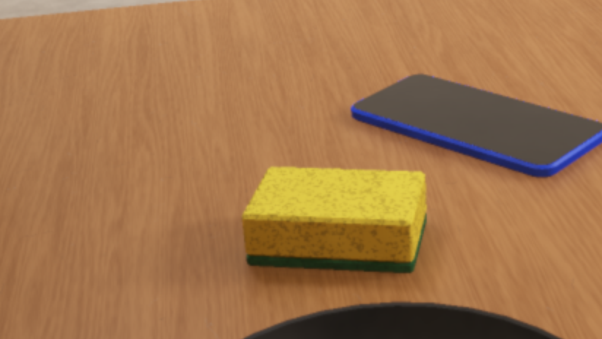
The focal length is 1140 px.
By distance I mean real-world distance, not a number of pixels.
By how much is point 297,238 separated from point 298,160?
5.18 inches

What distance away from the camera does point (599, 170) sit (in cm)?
67.5

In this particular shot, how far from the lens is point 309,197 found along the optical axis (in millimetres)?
606

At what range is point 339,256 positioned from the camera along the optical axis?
1.945 ft

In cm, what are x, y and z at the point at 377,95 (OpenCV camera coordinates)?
(5.2, -5.0, 78.0)

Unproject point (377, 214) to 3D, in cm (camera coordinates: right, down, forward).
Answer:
(3.9, 2.3, 58.5)

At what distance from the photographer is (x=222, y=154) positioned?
73.5 cm

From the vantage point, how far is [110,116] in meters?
0.804

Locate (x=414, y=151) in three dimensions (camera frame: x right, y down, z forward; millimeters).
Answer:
(71, -11, 717)

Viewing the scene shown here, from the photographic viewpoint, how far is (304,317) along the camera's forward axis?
1.599 feet

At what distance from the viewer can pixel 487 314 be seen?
0.478 metres

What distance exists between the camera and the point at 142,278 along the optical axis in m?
0.607

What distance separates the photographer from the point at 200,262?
617mm
